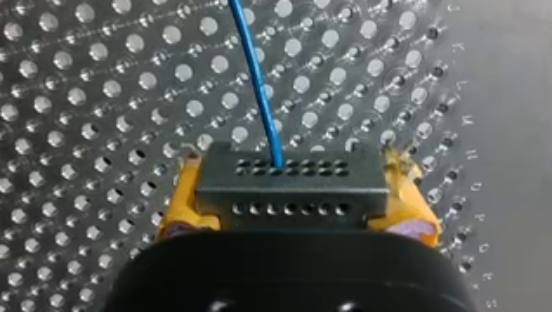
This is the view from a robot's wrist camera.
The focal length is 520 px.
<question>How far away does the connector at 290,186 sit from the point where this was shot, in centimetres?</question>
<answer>12.0 cm</answer>
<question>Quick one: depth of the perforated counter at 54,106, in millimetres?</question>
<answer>290 mm</answer>
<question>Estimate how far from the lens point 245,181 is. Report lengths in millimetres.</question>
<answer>122 mm</answer>
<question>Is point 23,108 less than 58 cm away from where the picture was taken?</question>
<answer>yes</answer>
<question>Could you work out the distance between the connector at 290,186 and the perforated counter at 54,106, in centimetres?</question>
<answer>21.4 cm</answer>
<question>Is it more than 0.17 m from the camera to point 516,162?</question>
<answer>yes</answer>
